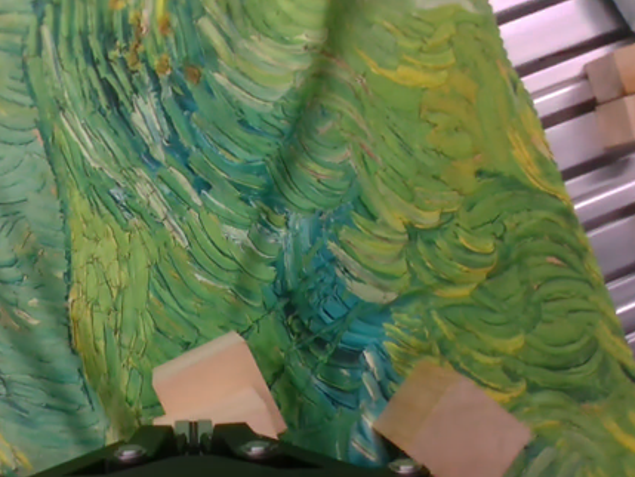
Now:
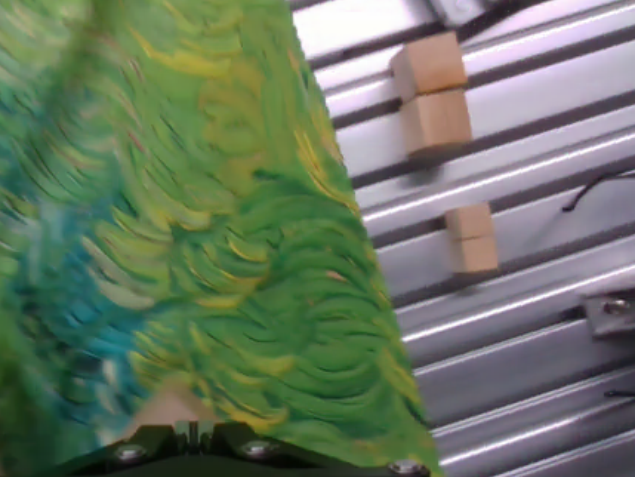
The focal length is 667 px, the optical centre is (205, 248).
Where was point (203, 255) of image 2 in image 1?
[437, 250]
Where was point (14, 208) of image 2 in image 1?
[268, 219]
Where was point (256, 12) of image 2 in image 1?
[466, 27]
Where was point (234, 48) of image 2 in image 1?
[449, 60]
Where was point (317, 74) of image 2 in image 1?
[524, 80]
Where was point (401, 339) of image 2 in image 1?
[615, 313]
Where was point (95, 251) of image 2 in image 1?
[340, 253]
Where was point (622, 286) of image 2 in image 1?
out of view
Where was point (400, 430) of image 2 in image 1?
[620, 391]
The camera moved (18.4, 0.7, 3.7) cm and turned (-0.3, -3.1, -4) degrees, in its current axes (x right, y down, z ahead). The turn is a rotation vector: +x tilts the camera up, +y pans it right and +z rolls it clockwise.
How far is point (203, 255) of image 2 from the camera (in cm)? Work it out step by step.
In image 1: (437, 250)
Lens distortion: small
Corrected for the turn = (437, 250) rotated by (0.3, 3.1, 4) degrees = (478, 264)
Shift in x = 478 − 203 = 275 px
Pixels from centre = 478 − 205 = 273 px
Depth = (focal length × move right − pixels from centre × move ahead) / shift = (667 × 18.4 − 273 × 3.7) / 275 = (12272.8 − 1010.1) / 275 = 11262.7 / 275 = 41.0 cm
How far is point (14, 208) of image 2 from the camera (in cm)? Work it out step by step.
In image 1: (268, 219)
Lens distortion: small
Corrected for the turn = (268, 219) rotated by (0.3, 3.1, 4) degrees = (307, 221)
Shift in x = 307 − 14 = 293 px
Pixels from centre = 307 − 205 = 102 px
Depth = (focal length × move right − pixels from centre × move ahead) / shift = (667 × 18.4 − 102 × 3.7) / 293 = (12272.8 − 377.4) / 293 = 11895.4 / 293 = 40.6 cm
